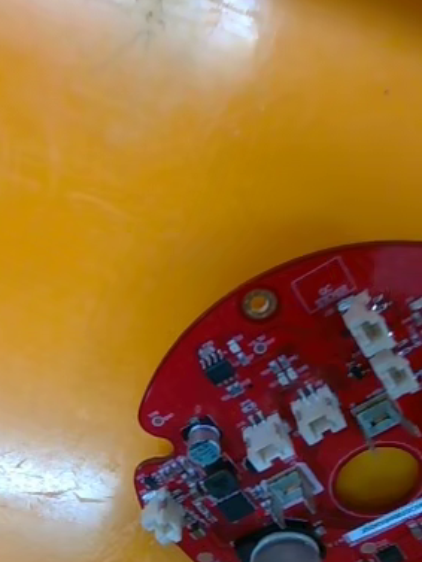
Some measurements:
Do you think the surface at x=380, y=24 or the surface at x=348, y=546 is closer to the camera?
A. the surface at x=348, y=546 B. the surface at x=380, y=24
B.

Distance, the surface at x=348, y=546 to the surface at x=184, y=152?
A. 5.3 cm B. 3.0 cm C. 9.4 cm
C.

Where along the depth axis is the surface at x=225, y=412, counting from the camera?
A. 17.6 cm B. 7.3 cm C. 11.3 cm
C.

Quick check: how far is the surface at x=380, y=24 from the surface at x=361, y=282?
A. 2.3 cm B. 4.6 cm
B.

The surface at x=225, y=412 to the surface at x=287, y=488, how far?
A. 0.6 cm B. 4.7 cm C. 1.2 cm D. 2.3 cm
D.

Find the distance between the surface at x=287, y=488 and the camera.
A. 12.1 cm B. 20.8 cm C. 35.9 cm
A.

